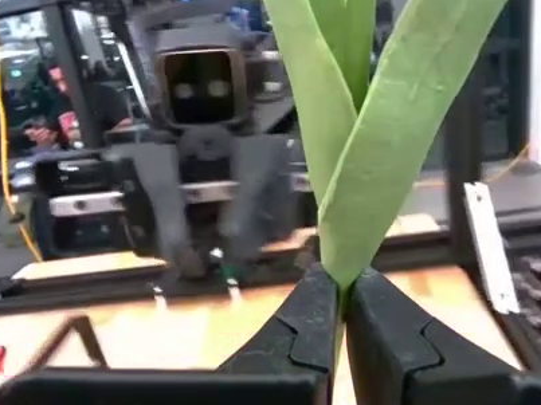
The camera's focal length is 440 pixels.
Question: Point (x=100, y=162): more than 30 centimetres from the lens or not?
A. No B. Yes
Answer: A.

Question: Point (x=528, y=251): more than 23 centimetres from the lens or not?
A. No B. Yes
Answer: B.

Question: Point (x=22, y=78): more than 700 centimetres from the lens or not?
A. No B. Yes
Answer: A.

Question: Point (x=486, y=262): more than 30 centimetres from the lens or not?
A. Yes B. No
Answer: A.

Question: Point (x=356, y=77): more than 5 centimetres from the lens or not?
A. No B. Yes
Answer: B.

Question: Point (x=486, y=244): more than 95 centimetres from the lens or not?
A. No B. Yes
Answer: A.

